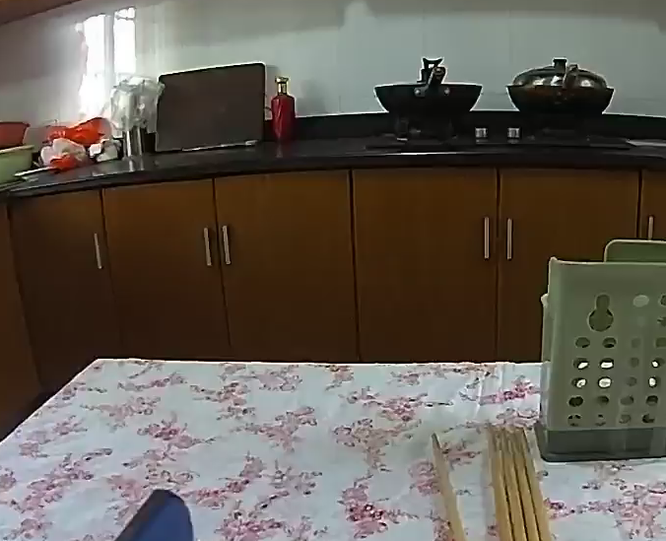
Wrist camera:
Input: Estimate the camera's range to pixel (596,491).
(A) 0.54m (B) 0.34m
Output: B
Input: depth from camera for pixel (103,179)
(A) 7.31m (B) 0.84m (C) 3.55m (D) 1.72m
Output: D
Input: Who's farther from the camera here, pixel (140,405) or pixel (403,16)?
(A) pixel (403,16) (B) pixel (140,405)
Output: A
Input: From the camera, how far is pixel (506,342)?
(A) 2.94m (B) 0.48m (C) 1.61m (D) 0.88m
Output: C
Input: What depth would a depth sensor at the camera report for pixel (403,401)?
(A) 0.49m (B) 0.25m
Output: A
